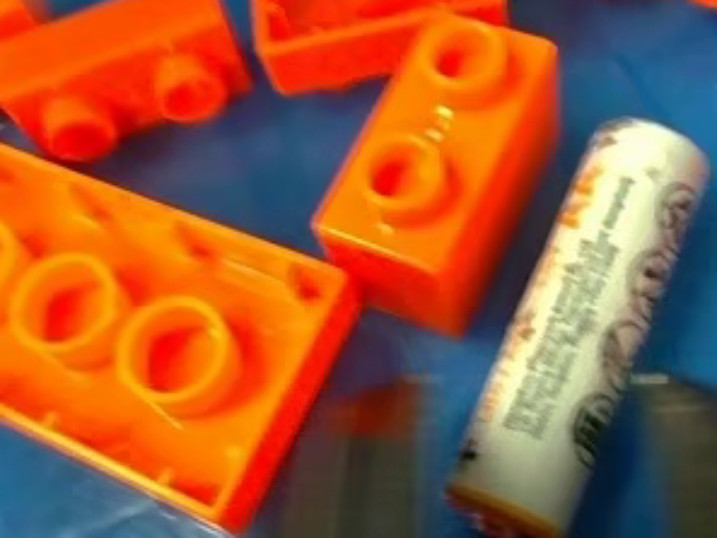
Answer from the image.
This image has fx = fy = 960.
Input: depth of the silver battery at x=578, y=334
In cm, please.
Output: The camera sees the silver battery at x=578, y=334 at a depth of 10.5cm.
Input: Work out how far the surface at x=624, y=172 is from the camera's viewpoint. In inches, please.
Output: The range from the camera to the surface at x=624, y=172 is 4.4in.
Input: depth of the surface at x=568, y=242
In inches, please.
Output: Measured from the camera, the surface at x=568, y=242 is 4.3in away.
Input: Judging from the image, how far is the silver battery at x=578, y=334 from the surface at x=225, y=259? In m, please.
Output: Straight-line distance, the silver battery at x=578, y=334 to the surface at x=225, y=259: 0.042m.
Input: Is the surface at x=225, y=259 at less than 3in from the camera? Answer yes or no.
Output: no
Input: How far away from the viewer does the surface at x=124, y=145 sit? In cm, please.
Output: The estimated depth of the surface at x=124, y=145 from the camera is 14.2cm.
